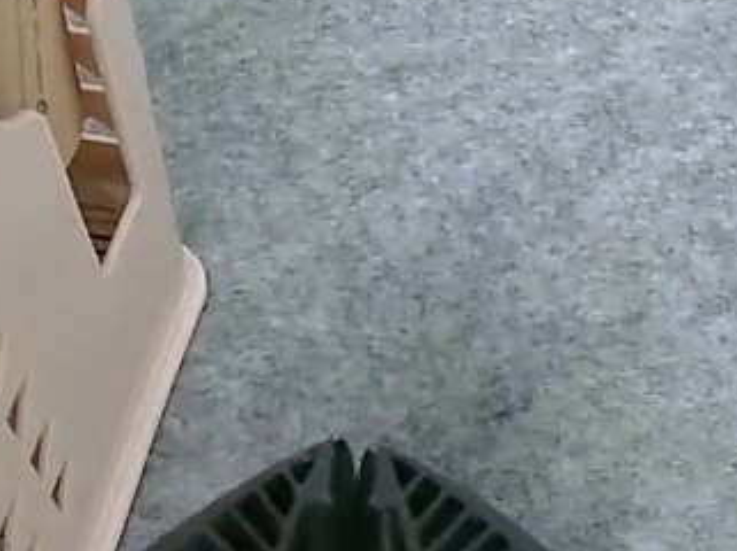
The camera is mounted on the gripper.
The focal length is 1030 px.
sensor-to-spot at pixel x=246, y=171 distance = 29 cm
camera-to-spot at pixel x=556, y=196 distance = 29 cm
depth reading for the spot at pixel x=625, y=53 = 32 cm
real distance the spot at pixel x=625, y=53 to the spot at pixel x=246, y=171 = 12 cm
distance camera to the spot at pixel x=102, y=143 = 21 cm
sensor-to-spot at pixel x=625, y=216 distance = 28 cm
